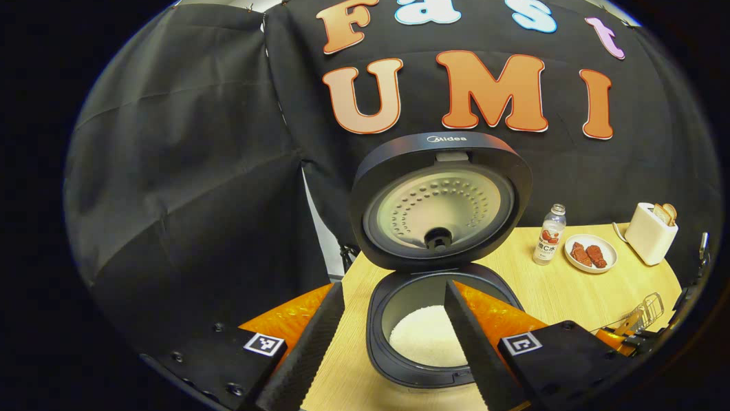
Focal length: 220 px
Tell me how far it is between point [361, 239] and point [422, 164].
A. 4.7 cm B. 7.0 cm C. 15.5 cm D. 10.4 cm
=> C
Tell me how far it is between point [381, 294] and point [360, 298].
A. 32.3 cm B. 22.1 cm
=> B
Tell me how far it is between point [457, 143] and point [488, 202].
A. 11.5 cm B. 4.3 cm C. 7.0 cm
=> A
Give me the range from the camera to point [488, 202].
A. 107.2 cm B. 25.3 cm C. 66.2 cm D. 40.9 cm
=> B
